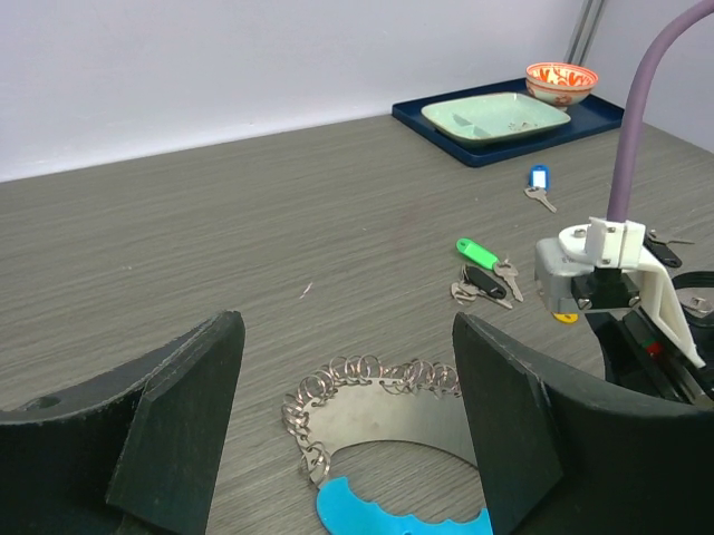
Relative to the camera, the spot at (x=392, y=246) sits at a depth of 45.9 centimeters.
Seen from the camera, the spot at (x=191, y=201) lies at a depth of 50.7 centimeters.
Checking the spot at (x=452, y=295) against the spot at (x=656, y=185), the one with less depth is the spot at (x=452, y=295).
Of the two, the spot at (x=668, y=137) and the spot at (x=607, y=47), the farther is the spot at (x=607, y=47).
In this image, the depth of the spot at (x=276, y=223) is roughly 48.1 centimeters.
